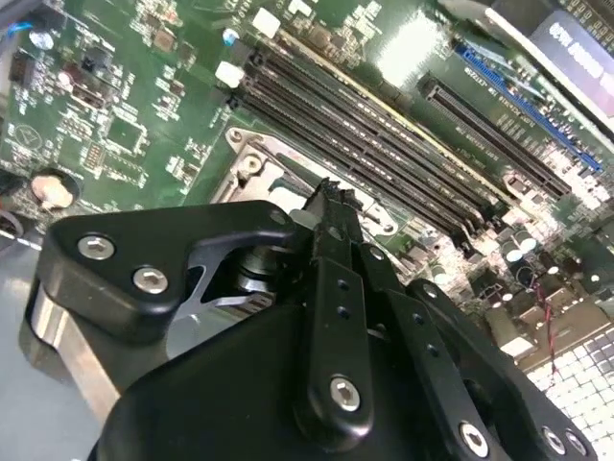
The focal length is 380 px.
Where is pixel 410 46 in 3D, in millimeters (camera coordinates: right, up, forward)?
(43, 74, 154)

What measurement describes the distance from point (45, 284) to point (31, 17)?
14.0cm

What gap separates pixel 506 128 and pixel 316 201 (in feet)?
0.32

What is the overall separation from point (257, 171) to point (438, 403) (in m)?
0.14

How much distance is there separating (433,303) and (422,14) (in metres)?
0.11

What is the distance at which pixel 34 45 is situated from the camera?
15.8 centimetres

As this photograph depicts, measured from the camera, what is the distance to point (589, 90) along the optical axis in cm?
9.6

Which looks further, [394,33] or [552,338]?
[552,338]

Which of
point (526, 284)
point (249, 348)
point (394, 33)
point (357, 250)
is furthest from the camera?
point (526, 284)

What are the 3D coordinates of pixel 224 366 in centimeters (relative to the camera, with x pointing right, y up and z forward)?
(-1.4, -2.4, 6.5)

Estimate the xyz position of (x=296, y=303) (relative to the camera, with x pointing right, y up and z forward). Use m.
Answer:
(-0.002, -0.018, 0.091)

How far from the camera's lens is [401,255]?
0.22m

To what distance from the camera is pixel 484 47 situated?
0.361 ft

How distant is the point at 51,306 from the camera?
70mm

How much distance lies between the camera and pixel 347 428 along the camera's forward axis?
0.190 feet

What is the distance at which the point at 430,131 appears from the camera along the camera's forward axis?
0.574ft

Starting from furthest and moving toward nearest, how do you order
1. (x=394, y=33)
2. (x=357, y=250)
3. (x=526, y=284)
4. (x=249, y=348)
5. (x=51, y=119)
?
(x=526, y=284) > (x=51, y=119) > (x=394, y=33) > (x=357, y=250) > (x=249, y=348)

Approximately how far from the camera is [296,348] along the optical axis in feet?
0.25

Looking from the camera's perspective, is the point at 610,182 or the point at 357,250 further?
the point at 610,182

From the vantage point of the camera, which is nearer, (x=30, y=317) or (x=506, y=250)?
(x=30, y=317)

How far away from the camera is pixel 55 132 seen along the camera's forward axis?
0.595 feet

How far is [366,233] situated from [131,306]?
0.16 metres

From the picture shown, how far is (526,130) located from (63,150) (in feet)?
0.73
